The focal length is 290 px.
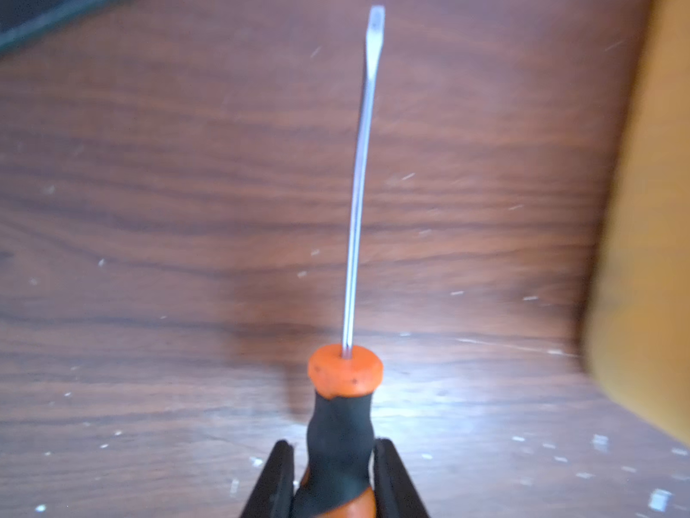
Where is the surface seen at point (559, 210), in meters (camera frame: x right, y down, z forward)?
(0.102, -0.021, 0.146)

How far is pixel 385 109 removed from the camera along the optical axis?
0.12 m

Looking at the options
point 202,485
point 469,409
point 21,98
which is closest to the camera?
point 21,98

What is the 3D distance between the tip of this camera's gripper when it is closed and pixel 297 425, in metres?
0.04

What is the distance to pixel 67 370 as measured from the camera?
0.11 metres

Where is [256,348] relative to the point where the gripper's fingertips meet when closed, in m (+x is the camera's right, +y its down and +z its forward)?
(-0.034, -0.020, 0.030)

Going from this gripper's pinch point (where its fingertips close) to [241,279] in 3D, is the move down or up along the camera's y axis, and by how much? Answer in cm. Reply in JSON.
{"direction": "up", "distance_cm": 4.8}

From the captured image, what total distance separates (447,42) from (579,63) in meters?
0.06

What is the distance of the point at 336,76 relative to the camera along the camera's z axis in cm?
11.8

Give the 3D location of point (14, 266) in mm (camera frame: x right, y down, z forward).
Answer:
(-120, 2, 100)

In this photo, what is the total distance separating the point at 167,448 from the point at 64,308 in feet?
0.22

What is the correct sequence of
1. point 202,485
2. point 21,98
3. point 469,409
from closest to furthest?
1. point 21,98
2. point 202,485
3. point 469,409

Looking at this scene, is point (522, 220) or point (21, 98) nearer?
point (21, 98)

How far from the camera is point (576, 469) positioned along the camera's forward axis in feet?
0.56

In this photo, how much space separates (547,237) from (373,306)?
9.1 centimetres

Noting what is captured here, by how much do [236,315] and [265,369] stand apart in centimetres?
2.6

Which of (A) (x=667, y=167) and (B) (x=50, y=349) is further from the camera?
(A) (x=667, y=167)

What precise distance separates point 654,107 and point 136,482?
0.27m

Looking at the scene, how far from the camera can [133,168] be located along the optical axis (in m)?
0.10

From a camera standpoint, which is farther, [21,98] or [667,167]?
[667,167]

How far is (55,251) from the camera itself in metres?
0.10

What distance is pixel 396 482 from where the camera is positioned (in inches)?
2.42

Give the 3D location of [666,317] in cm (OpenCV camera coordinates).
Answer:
(12.4, 2.1, 11.7)

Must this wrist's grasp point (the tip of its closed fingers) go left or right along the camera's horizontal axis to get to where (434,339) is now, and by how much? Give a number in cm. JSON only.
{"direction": "right", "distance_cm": 4.7}

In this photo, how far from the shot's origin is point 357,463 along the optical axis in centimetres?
7.0

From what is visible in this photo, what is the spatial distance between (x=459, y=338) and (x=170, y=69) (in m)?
0.16

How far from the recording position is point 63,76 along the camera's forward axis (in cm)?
9.7
